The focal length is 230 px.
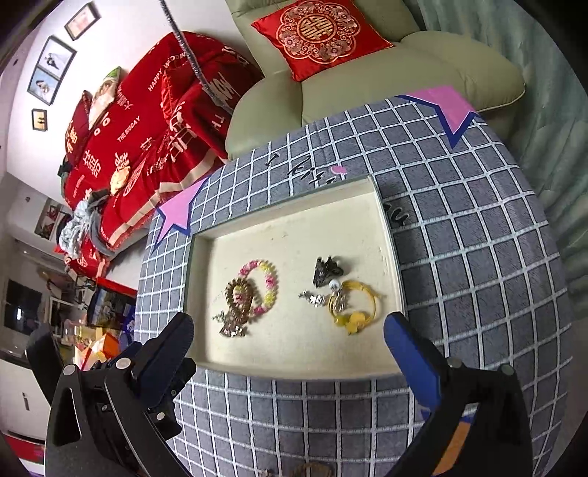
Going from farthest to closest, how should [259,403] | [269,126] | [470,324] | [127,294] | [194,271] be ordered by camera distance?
1. [127,294]
2. [269,126]
3. [194,271]
4. [259,403]
5. [470,324]

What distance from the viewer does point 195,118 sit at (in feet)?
2.170

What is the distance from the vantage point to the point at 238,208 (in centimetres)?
36.7

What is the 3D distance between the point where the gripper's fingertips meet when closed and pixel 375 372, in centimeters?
12.0

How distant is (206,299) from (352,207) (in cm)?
25.2

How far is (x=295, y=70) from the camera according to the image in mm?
647

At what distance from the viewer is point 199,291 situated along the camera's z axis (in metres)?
0.339

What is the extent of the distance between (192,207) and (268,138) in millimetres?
264

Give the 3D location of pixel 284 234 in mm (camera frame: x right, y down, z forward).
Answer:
(-4, -22, 301)

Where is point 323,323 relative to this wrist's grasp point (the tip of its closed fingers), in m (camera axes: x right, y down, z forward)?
(0.038, 0.043, 0.106)

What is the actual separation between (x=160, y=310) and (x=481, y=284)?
0.517 meters

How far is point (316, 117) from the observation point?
50.9 cm

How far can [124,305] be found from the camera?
2.049 feet

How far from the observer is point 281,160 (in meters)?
0.362

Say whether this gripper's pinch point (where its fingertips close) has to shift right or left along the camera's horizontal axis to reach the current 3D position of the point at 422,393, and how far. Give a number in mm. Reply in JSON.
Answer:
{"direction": "right", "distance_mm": 49}

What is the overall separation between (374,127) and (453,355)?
1.062 ft

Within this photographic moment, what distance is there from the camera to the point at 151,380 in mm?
63

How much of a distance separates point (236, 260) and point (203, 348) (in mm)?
145

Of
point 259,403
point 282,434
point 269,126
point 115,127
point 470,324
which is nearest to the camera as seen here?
point 470,324

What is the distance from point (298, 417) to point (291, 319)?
0.121 meters

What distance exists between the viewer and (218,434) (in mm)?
242

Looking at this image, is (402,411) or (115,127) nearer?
(402,411)

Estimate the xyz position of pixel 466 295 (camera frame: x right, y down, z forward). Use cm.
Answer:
(18.0, 4.5, 17.3)

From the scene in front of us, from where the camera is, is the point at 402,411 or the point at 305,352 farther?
the point at 305,352

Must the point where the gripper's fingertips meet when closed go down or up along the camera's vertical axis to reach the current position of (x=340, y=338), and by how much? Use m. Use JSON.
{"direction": "down", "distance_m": 0.056}

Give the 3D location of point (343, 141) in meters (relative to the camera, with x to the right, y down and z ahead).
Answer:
(0.085, -0.169, 0.312)

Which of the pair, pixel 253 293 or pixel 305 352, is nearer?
pixel 305 352
